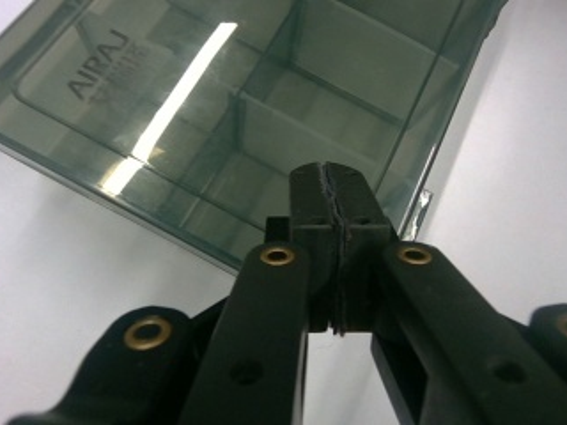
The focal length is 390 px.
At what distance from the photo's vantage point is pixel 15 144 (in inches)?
4.58

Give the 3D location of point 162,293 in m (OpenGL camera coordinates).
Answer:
(-0.045, -0.030, -0.144)

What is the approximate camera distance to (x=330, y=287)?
8.7 cm

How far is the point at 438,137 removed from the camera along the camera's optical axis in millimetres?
174

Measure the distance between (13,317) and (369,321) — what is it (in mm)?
124

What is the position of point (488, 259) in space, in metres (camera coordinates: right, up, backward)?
(0.089, -0.020, -0.163)

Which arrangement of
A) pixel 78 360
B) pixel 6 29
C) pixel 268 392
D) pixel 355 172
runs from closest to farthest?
pixel 268 392
pixel 355 172
pixel 78 360
pixel 6 29

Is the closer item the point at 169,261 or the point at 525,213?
the point at 169,261

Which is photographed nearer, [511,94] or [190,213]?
[190,213]

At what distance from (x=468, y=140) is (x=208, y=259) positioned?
0.132m

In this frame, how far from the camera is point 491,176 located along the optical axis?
0.176 metres

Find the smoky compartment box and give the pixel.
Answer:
[213,115]

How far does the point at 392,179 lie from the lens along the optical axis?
0.547ft

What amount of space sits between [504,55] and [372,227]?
0.174m

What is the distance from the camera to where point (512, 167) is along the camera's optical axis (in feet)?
0.585

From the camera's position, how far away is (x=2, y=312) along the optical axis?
13.6 cm

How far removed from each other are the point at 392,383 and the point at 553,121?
0.597ft

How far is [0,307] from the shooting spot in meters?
0.137
